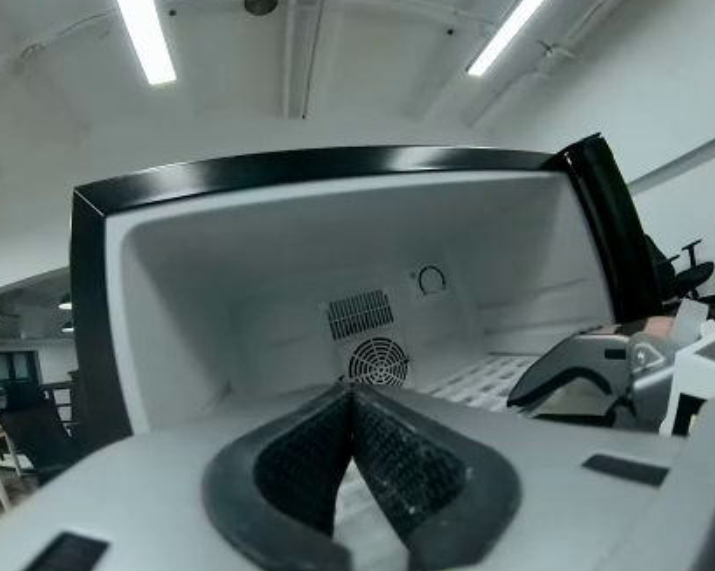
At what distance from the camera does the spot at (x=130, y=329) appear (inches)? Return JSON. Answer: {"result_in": 3.6}
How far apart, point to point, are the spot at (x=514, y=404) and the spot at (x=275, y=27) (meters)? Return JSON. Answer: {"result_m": 2.786}
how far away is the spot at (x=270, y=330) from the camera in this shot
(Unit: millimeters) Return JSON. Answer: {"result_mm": 293}
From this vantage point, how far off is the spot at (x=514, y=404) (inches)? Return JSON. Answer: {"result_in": 7.6}
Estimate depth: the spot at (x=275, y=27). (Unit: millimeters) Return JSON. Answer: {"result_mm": 1558}
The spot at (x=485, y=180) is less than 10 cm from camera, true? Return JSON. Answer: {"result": false}
